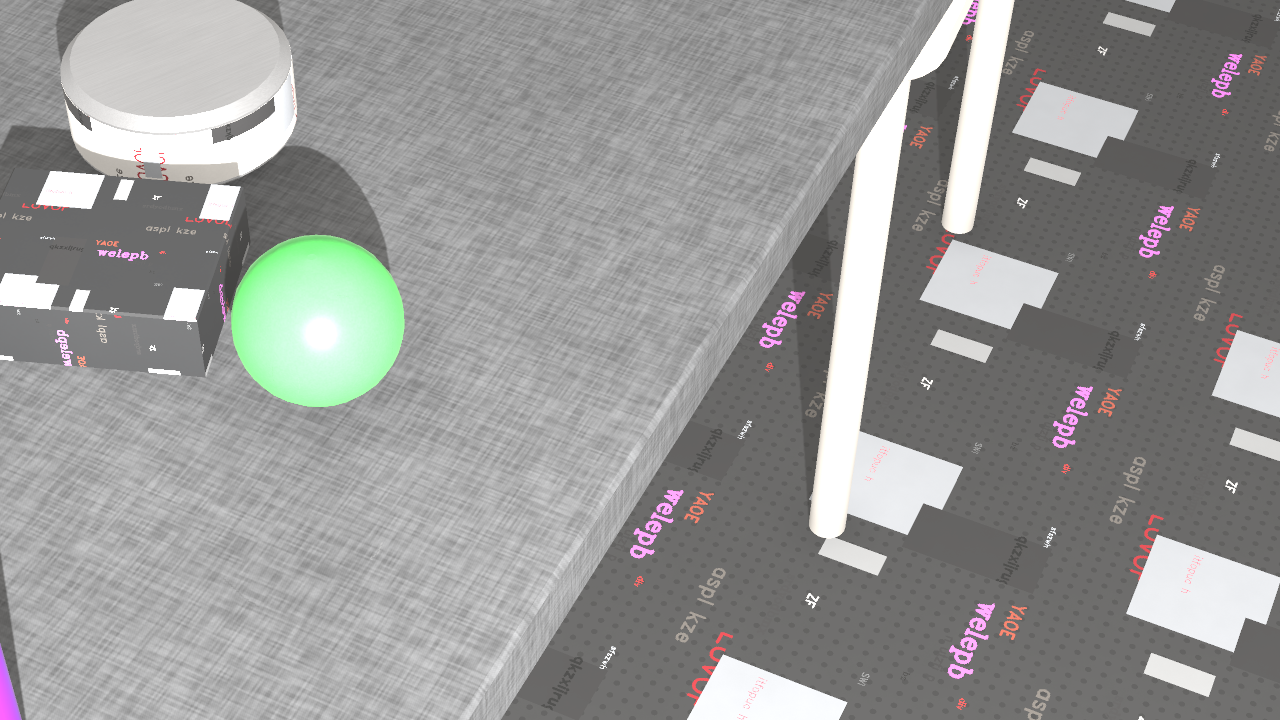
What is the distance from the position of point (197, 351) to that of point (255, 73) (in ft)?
0.414

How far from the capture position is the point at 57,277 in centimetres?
73.6

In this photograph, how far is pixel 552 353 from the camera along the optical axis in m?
0.756

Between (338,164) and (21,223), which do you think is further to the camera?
(338,164)

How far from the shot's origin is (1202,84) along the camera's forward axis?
6.836ft

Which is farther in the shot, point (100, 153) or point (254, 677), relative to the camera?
point (100, 153)

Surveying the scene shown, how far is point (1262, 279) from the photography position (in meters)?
1.889

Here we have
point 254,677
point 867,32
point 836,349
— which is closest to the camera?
point 254,677

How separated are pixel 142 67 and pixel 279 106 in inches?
2.04

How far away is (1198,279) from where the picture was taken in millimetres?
1886

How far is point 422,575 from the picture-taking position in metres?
0.684

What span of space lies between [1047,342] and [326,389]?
1.202 metres

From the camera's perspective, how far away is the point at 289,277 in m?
0.699

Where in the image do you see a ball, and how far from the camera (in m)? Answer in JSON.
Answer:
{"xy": [317, 320], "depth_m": 0.695}

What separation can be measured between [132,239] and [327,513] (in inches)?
4.99

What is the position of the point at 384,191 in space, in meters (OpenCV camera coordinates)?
(-0.095, -0.063, 0.815)

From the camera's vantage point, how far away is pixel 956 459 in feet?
5.664

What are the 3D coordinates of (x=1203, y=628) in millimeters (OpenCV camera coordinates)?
(415, 198, 1613)
